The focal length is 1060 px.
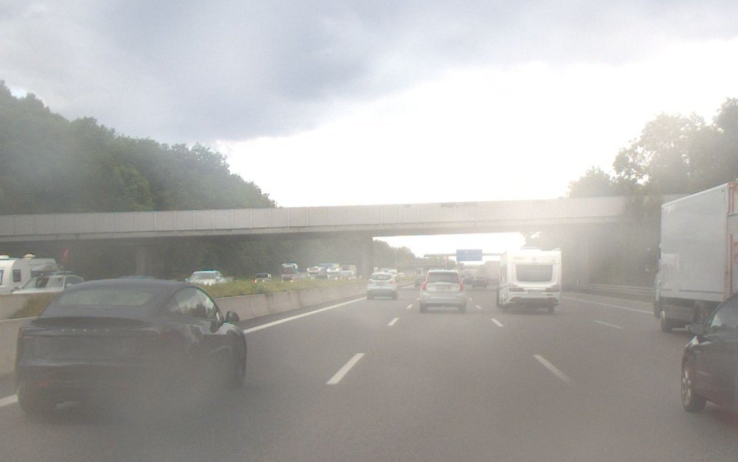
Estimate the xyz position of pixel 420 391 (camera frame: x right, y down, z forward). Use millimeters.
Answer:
(693, 2047, 14192)

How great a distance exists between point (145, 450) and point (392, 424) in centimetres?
266

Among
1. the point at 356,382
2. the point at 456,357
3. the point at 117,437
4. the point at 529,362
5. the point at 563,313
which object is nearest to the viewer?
the point at 117,437

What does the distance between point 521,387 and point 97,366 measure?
6.60 meters

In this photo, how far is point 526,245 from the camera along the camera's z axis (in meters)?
44.5

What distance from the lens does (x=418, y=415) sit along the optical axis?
11.4 m

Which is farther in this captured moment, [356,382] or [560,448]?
[356,382]

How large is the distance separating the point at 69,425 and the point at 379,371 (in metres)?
8.00

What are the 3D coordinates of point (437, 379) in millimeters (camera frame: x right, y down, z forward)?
(1012, 2078, 15548)

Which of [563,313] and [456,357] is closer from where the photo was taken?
[456,357]

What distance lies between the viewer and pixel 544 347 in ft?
72.8

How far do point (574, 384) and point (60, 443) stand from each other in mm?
7757

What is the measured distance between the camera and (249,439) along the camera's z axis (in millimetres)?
9897

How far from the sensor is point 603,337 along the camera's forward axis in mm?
26004

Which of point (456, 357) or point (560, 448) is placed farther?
point (456, 357)

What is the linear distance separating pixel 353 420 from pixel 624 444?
2875 mm

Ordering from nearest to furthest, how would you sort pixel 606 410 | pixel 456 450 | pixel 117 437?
pixel 456 450 < pixel 117 437 < pixel 606 410

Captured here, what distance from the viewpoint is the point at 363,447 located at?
9323mm

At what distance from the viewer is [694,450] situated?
354 inches

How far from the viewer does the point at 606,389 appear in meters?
13.9

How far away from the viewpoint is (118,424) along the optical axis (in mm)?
9674

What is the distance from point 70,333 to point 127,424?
92 centimetres

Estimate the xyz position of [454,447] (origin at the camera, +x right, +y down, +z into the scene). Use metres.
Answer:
(0.76, 1.83, 9.37)
